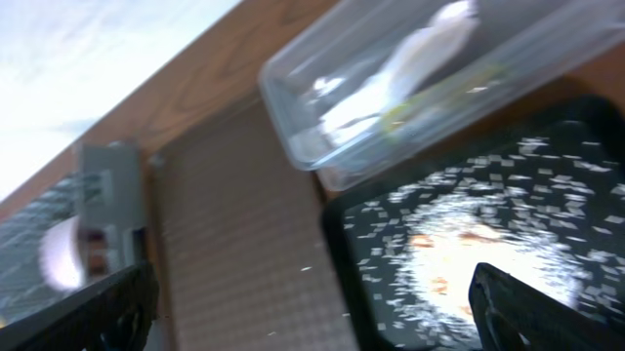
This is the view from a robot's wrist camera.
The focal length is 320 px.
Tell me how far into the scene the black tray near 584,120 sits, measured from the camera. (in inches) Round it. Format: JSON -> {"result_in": 11}
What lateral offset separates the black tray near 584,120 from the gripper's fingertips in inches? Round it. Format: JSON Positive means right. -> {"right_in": 9}
